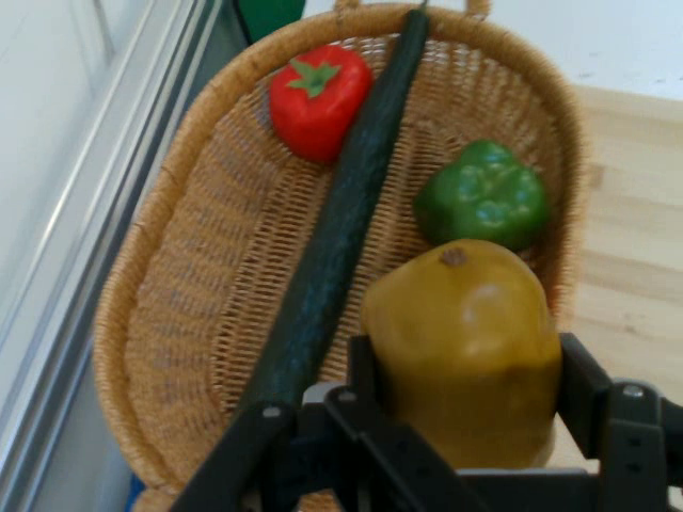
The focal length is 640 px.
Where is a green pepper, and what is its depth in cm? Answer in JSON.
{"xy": [489, 197], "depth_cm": 36.5}
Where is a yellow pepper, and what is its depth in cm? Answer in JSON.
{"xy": [459, 324], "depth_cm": 15.9}
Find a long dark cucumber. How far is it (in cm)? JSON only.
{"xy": [312, 308], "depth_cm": 38.2}
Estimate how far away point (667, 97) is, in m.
0.482
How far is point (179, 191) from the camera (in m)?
0.432
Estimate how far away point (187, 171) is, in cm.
43.8
